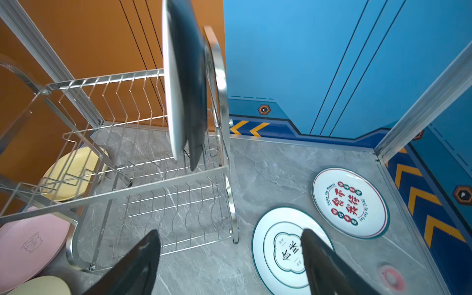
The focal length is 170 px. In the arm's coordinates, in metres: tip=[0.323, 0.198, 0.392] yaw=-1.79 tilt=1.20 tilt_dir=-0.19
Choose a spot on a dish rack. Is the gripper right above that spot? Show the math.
Dish rack: at (194, 214)
Going straight down, the gripper lands at: (237, 285)
Gap right in the picture: about -0.121 m
Gap up in the picture: about 0.152 m
Picture right, in the arm's axes = (cos(yaw), sin(yaw)) = (cos(-1.79), sin(-1.79)) = (-0.217, -0.976)
Picture up, in the arm's axes = (-sin(yaw), cos(yaw)) = (0.976, -0.217)
Move = gap right * picture right + gap up * picture up = -0.121 * (-0.217, -0.976) + 0.152 * (0.976, -0.217) = (0.175, 0.085) m
Target = tip + move = (0.323, 0.198) + (0.175, 0.085) = (0.498, 0.283) m
Distance to move = sqrt(0.175^2 + 0.085^2) = 0.195 m
Lined up (within 0.02 m)? 0.195 >= 0.02, so no
